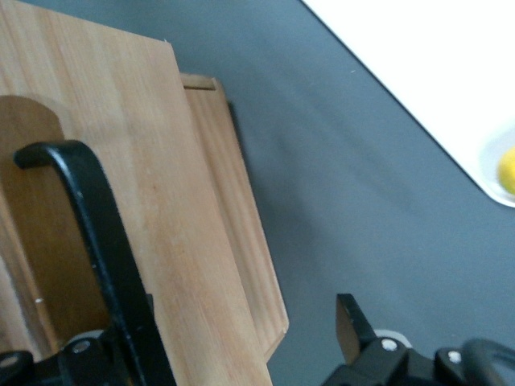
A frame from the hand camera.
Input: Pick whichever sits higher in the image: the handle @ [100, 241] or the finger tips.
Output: The handle @ [100, 241] is higher in the image.
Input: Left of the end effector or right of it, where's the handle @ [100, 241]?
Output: Easy: left.
